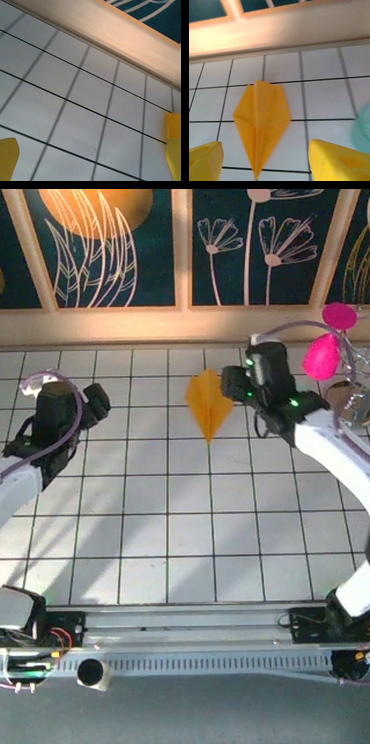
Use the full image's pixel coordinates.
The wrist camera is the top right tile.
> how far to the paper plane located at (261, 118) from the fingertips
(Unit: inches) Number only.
9.1
